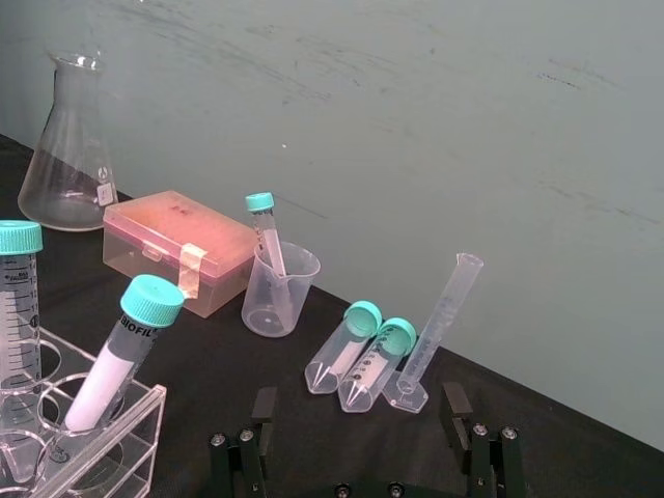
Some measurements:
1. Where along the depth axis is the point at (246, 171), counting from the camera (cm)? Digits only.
72.1
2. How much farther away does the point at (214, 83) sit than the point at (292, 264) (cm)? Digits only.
32.2
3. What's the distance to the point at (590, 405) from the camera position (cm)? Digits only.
63.5
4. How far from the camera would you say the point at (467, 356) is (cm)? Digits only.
68.6
